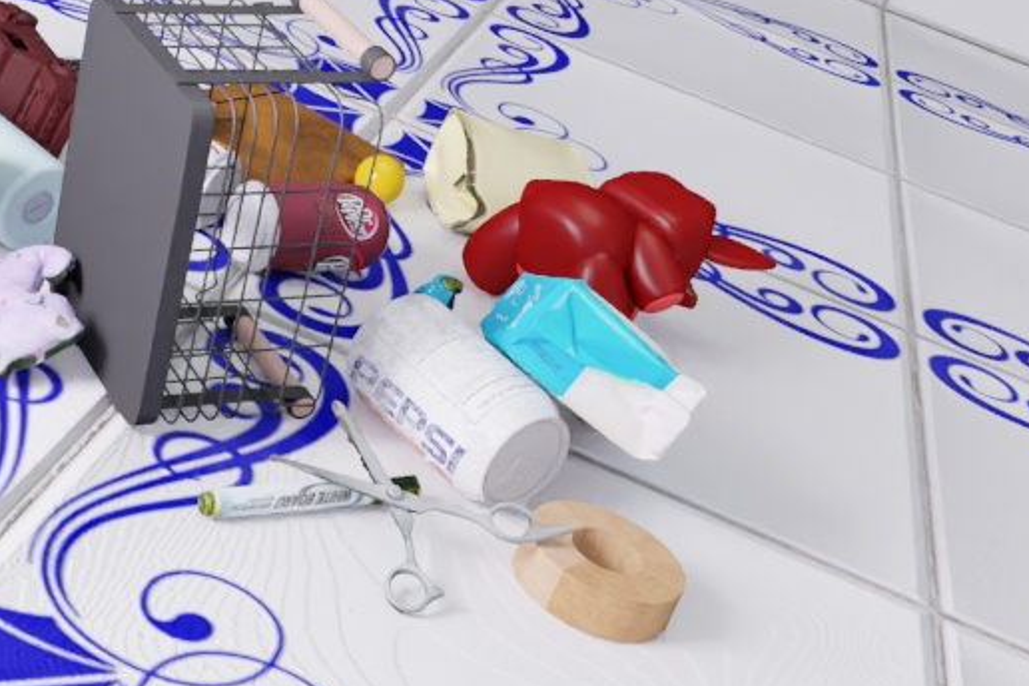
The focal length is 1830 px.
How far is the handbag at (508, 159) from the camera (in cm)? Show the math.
Edge pixels: (423, 172), (589, 172)
True size across the view ≈ 13.6 cm
Size in the image = 589 − 423 = 166 px
Depth = focal length × true size ÷ size in the image = 1830 × 13.6 ÷ 166 = 149.9 cm
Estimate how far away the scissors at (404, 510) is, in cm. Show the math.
Edge pixels: (332, 404), (569, 536)
True size across the view ≈ 14.9 cm
Size in the image = √((569 − 332)² + (536 − 404)²) = 271 px
Depth = focal length × true size ÷ size in the image = 1830 × 14.9 ÷ 271 = 100.6 cm
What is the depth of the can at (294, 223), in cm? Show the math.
Edge pixels: (221, 225), (390, 231)
True size across the view ≈ 12.0 cm
Size in the image = √((390 − 221)² + (231 − 225)²) = 169 px
Depth = focal length × true size ÷ size in the image = 1830 × 12.0 ÷ 169 = 129.9 cm
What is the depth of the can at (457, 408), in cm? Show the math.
Edge pixels: (370, 315), (541, 496)
True size across the view ≈ 15.1 cm
Size in the image = √((541 − 370)² + (496 − 315)²) = 249 px
Depth = focal length × true size ÷ size in the image = 1830 × 15.1 ÷ 249 = 111.0 cm
